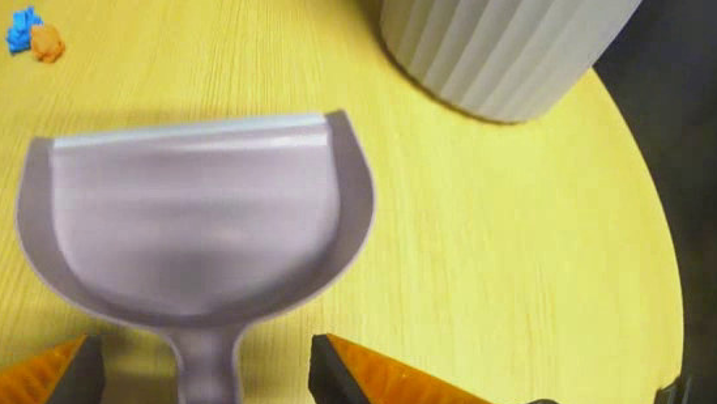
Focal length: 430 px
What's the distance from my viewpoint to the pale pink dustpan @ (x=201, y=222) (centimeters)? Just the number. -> 22.2
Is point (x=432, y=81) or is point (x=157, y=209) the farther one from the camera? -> point (x=432, y=81)
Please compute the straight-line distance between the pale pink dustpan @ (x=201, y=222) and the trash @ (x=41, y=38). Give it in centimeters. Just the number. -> 22.1
